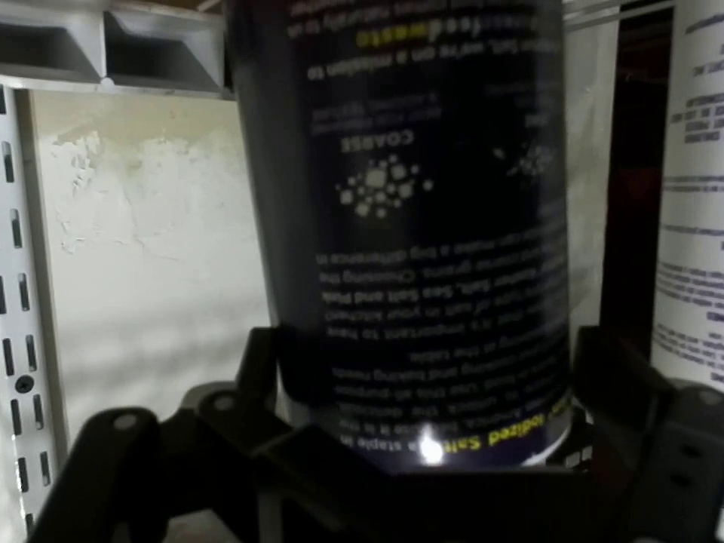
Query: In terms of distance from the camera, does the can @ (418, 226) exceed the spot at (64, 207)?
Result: nope
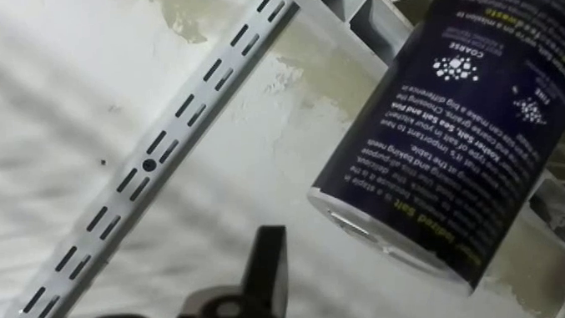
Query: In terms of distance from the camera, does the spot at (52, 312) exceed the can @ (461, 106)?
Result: yep
